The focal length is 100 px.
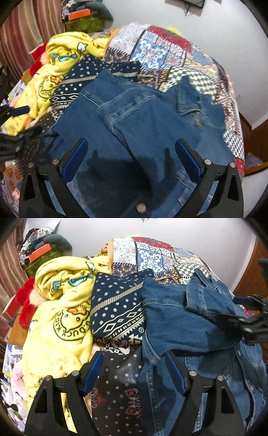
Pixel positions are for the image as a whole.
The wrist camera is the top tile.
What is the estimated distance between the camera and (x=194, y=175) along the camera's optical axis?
2.41 inches

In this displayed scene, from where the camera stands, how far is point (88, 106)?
19.8 cm

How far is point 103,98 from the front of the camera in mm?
207

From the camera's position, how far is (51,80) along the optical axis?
0.867 feet

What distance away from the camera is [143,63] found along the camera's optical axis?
1.259 ft

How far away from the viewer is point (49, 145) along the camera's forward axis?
0.553ft

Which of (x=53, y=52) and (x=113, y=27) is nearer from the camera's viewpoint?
(x=53, y=52)

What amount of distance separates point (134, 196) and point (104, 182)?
0.055 meters

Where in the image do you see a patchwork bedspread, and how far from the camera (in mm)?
[167, 55], 376 mm

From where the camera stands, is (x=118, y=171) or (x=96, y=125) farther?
(x=96, y=125)

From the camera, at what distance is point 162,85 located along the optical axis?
303 millimetres

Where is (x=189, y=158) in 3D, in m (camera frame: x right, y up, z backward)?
(0.052, -0.042, -0.073)

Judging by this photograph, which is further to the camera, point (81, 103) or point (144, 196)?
point (81, 103)

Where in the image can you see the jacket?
(134, 117)

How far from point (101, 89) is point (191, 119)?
7.98 inches

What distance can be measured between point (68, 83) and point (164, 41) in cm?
43.3

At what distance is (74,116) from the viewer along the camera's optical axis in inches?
7.53

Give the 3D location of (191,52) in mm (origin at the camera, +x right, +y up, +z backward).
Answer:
(299, 286, -382)
